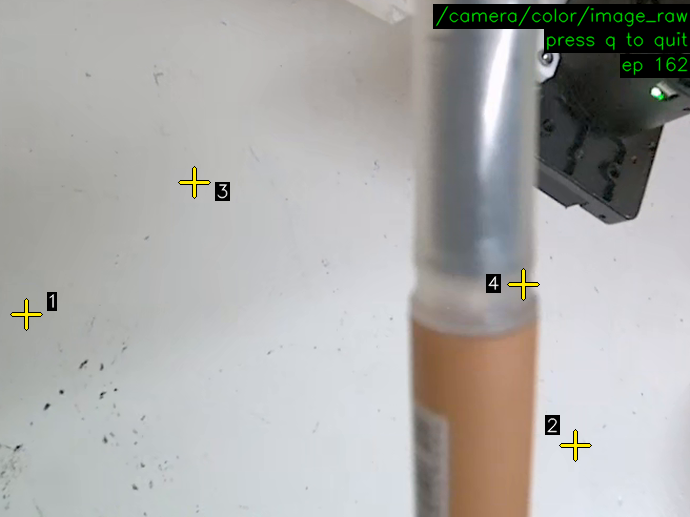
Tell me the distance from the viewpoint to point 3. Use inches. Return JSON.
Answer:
{"result_in": 13.2}
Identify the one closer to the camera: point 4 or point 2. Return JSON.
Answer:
{"result": "point 4"}
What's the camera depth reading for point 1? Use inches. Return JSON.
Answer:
{"result_in": 12.2}
